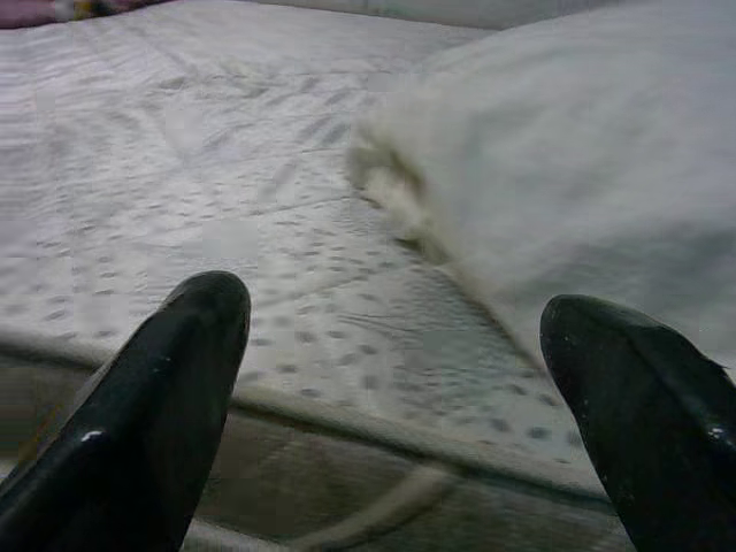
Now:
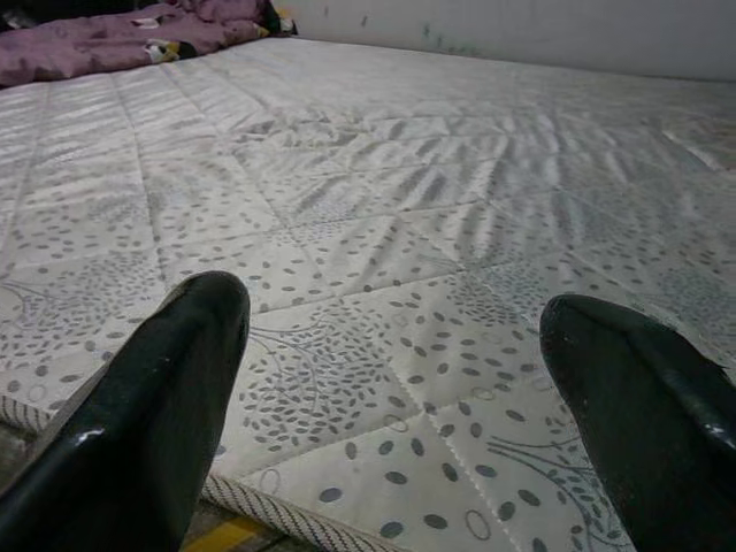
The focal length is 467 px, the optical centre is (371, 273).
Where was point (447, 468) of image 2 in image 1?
[303, 337]
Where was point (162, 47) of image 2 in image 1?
[72, 5]
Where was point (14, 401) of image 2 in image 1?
out of view
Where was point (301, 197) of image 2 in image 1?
[206, 142]
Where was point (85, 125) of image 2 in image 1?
out of view
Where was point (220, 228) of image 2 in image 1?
[123, 168]
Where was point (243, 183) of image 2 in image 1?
[150, 131]
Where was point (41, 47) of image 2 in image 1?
out of view
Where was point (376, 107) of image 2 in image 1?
[290, 64]
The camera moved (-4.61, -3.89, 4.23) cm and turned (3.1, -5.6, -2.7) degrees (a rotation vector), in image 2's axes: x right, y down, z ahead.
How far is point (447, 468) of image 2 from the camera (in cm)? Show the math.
Match in image 1: (303, 337)
Lens distortion: small
Corrected for the turn = (303, 337) rotated by (-3.1, 5.6, 2.7) degrees = (345, 360)
Parallax in y = 360 − 468 = -108 px
Pixels from centre = 360 − 273 = 87 px
Depth = (focal length × move down − pixels from centre × move ahead) / parallax = (467 × (-3.89) − 87 × 4.23) / (-108) = (-1816.63 − 368.01) / (-108) = -2184.64 / (-108) = 20.2 cm
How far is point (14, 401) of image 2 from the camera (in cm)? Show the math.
Match in image 1: out of view, so can't triangulate
Depth by eye ≈ 21.5 cm
